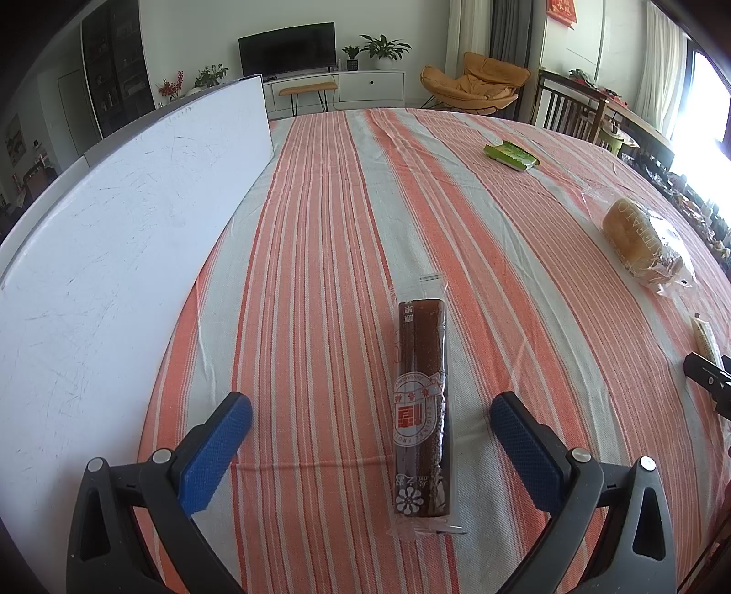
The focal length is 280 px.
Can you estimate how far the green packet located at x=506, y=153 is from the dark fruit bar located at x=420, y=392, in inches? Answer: 11.8 in
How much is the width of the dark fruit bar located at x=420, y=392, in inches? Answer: 0.8 in
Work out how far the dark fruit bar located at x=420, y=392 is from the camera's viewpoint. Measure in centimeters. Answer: 10.1 cm
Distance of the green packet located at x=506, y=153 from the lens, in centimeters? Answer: 25.8 cm
